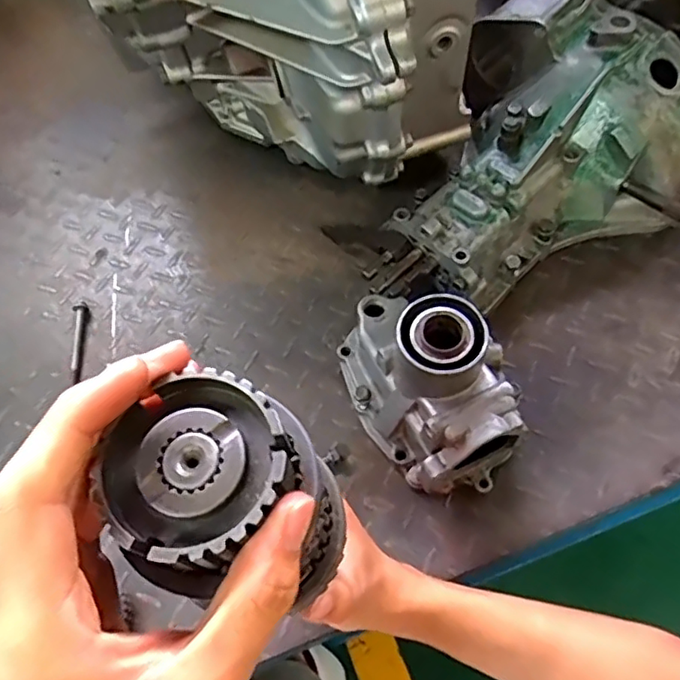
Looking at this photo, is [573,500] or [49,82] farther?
[49,82]

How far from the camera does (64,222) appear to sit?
687 millimetres

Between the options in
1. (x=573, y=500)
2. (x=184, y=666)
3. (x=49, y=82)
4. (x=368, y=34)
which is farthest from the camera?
(x=49, y=82)

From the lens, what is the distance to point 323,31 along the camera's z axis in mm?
432

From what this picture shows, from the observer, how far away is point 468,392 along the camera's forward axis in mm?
443

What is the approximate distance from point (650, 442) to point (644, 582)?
735 mm

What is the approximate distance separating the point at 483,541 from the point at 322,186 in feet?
1.377

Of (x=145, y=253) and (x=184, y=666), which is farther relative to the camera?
(x=145, y=253)

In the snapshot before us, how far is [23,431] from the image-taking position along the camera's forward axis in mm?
565

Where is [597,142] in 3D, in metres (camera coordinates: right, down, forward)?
(0.245, -0.187, 0.559)

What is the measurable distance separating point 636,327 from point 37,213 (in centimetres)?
67.0

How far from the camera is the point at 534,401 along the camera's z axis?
21.15 inches

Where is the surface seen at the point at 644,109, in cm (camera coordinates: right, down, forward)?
(27.7, -20.9, 53.6)

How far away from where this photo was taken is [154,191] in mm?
702

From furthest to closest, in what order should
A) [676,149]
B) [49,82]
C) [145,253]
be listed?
[49,82]
[145,253]
[676,149]

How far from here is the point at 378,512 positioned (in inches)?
19.55

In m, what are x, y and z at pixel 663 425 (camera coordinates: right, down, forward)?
(0.283, 0.075, 0.516)

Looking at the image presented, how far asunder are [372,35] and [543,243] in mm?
275

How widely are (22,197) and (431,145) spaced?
0.489 metres

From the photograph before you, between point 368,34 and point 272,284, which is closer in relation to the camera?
point 368,34

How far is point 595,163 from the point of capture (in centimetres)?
57.0

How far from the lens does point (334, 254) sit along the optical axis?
63.6cm

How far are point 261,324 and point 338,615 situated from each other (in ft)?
1.099
